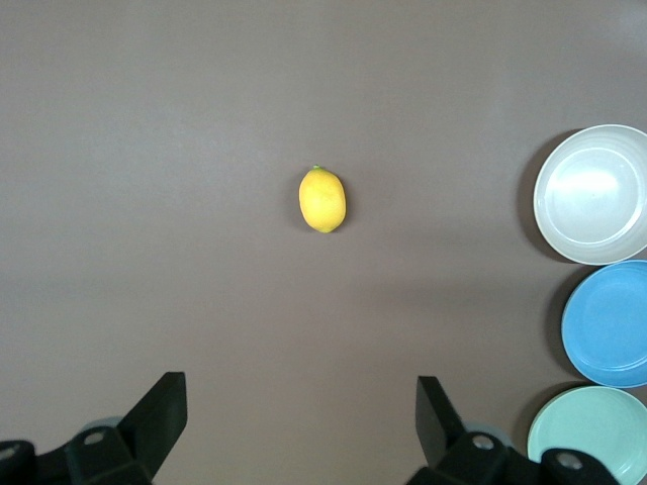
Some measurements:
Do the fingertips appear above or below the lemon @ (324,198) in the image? Below.
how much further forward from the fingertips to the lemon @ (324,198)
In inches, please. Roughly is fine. 14 in.
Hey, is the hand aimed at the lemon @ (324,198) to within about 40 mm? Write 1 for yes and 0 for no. 0
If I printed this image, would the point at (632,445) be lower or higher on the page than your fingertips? Lower.
